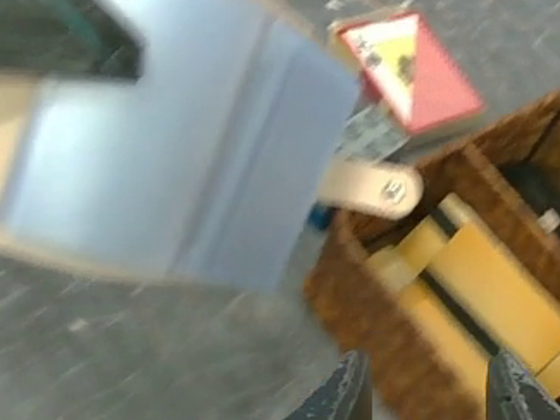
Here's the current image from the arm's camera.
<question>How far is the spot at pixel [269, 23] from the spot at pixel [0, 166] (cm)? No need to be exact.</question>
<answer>They're about 9 centimetres apart.</answer>
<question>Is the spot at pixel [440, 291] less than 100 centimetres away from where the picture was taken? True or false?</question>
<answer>true</answer>
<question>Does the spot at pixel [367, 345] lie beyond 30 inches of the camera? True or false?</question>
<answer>false</answer>
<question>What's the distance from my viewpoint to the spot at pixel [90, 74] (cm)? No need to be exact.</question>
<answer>Its depth is about 22 centimetres.</answer>
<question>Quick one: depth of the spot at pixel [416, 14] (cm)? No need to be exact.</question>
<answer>52 centimetres from the camera.</answer>
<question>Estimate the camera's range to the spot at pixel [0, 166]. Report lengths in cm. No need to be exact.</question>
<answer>That's 23 centimetres.</answer>
